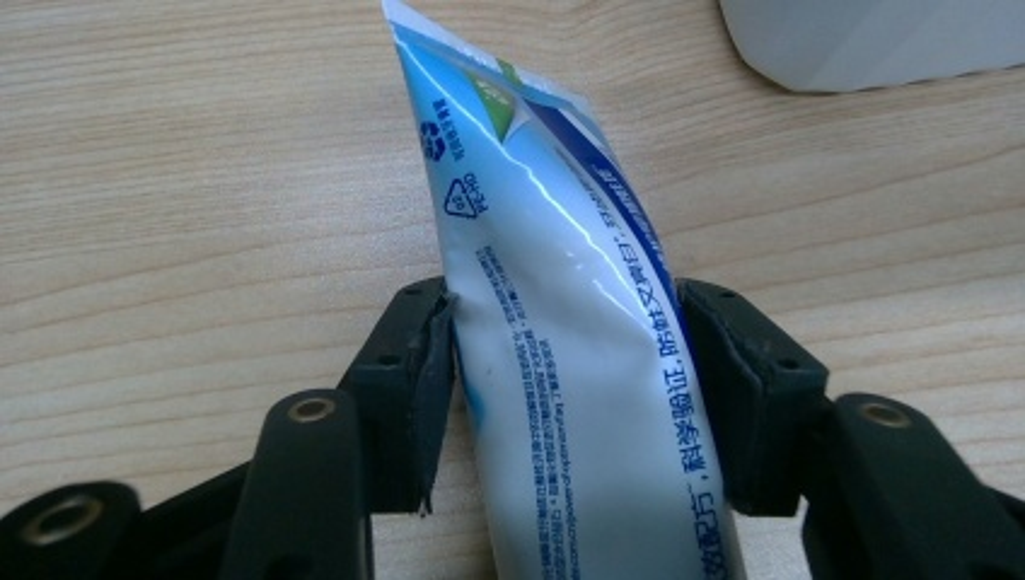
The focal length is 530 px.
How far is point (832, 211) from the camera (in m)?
0.12
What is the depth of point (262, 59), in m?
0.14
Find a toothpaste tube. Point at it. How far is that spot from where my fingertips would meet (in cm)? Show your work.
Where the fingertips would meet: pixel (557, 325), depth ≈ 11.4 cm
Toothpaste tube: pixel (593, 433), depth ≈ 8.2 cm
Forward = object depth - fingertip depth = 8.2 - 11.4 = -3.2 cm
Right of the fingertips ≈ 0.3 cm
Down from the fingertips ≈ 1.5 cm
Distance = √(forward² + right² + down²) = √((-3.2)² + 0.3² + 1.5²) = 3.5 cm
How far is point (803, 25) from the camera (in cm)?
10.4
